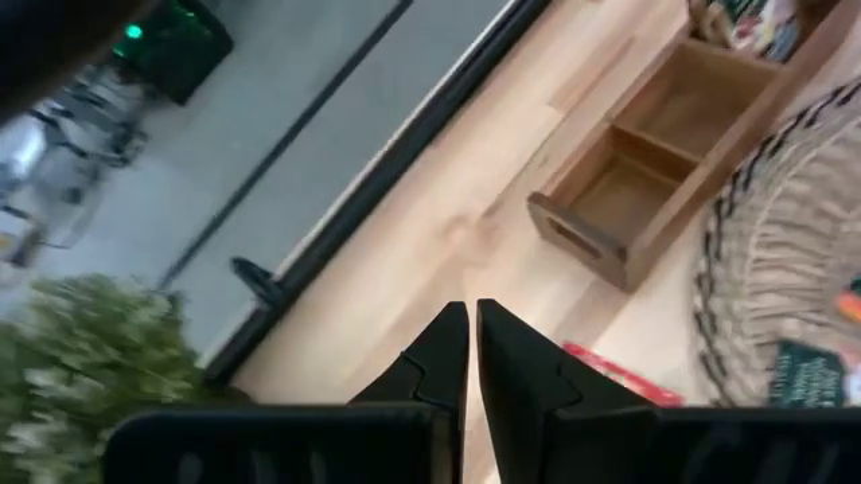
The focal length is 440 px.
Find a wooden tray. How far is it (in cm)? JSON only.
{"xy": [694, 114], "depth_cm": 31.0}
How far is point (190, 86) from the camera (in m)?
2.286
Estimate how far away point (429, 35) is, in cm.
177.3
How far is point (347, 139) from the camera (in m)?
1.719
